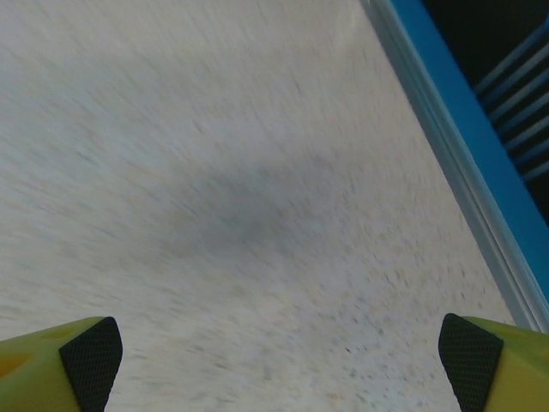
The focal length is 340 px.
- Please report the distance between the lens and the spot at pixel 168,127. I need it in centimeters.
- 27.1 centimeters
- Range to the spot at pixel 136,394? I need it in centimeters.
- 19.7 centimeters
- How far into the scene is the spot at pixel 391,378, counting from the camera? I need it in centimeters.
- 23.1 centimeters
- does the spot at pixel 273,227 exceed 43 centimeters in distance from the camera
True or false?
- false
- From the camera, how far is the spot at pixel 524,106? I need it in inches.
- 13.2 inches
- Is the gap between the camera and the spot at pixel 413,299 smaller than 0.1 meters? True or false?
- false
